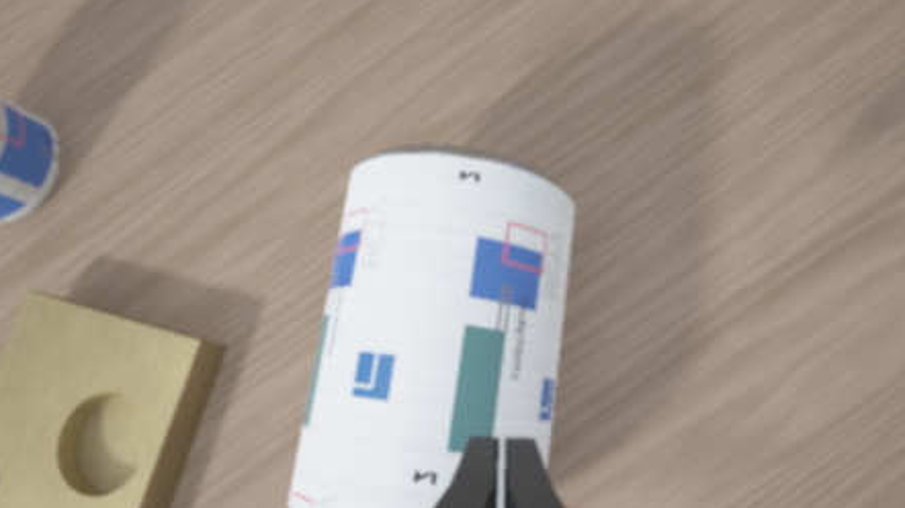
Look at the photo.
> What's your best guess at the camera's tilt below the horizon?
~70 deg
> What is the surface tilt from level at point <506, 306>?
~41 deg
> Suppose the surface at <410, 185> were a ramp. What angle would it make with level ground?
~9 deg
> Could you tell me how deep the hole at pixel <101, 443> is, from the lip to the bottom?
~1.1 cm
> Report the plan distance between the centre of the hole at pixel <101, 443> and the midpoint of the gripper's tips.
~16.2 cm
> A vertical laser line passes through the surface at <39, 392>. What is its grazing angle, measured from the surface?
~90 deg
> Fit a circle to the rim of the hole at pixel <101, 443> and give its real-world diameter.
~3.7 cm
